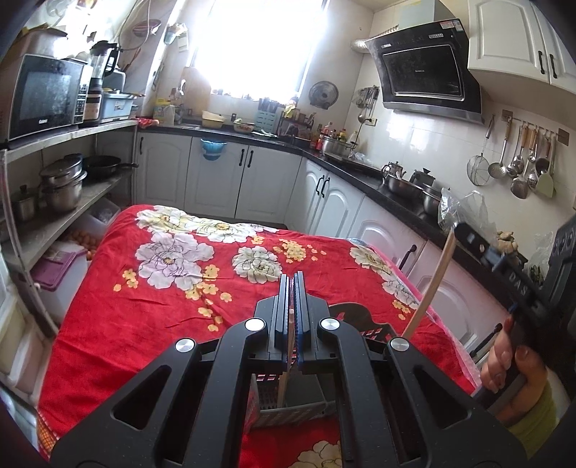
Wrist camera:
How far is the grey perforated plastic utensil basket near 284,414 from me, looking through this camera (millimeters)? 147
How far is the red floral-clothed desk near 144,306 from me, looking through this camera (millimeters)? 288
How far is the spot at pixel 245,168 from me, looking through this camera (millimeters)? 1549
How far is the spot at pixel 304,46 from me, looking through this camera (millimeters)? 1689
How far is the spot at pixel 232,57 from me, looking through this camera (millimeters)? 1600
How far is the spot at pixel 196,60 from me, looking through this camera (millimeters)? 1517
